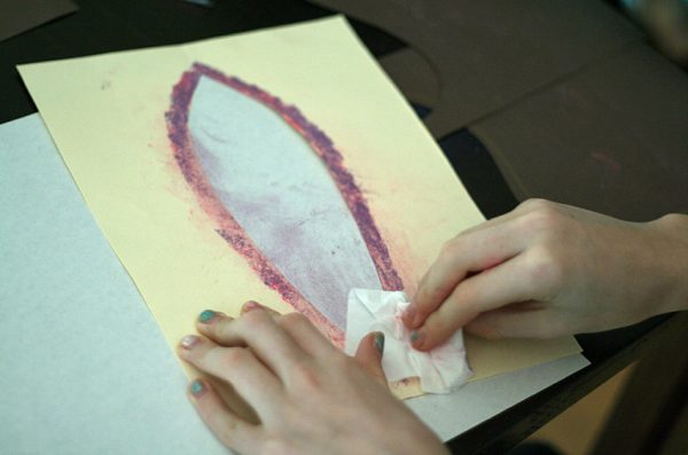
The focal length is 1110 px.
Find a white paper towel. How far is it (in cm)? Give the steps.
Pixel: (398, 343)
Edges: (349, 301), (462, 384)
Size in the image = sqrt((462 - 349)^2 + (384 - 301)^2) = 140 px
Actual size ≈ 6.5 cm
Depth = focal length * actual size / size in the image = 1110 * 6.5 / 140 = 51.5 cm
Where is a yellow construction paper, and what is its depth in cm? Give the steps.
Pixel: (166, 205)
Edges: (43, 114), (575, 343)
Size in the image = sqrt((575 - 43)^2 + (343 - 114)^2) = 579 px
Actual size ≈ 29.6 cm
Depth = focal length * actual size / size in the image = 1110 * 29.6 / 579 = 56.7 cm
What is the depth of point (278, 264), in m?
0.532
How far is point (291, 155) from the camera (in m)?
0.581
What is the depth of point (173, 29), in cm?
62.0
